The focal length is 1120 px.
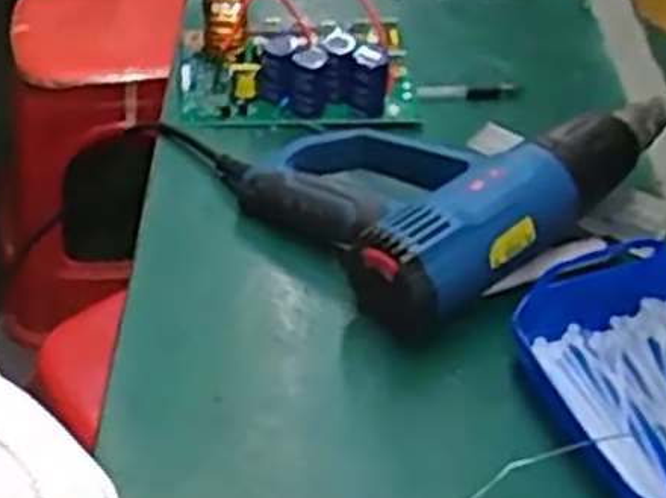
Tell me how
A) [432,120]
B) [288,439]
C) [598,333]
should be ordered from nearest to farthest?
[288,439], [598,333], [432,120]

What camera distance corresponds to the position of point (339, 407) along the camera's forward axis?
27.27 inches

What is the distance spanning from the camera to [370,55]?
35.80 inches

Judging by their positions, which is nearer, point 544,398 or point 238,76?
point 544,398

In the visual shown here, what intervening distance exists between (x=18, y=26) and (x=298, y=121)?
0.816 meters

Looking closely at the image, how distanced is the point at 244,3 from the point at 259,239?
231mm

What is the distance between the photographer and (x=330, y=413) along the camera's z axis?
0.690m

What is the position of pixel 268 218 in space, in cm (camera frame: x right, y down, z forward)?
(-4.7, -2.2, 81.9)

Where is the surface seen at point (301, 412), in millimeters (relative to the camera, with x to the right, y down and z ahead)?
(-19, 100, 689)

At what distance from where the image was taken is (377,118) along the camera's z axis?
94.1 centimetres

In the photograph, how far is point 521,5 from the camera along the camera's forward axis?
1116mm

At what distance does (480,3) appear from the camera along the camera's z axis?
111.0 centimetres

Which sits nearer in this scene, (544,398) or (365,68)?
(544,398)

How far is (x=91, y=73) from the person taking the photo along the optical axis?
5.052 ft

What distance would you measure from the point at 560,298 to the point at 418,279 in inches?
4.51

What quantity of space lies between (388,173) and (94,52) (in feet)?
2.691

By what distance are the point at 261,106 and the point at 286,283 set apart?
0.201 meters

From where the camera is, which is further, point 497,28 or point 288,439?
point 497,28

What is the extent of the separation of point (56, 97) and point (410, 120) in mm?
776

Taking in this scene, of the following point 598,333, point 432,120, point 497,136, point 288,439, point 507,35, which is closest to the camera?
point 288,439

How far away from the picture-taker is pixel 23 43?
1.571 meters

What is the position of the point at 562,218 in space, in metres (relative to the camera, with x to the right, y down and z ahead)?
(0.158, -0.021, 0.787)

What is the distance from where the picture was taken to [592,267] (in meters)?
0.767
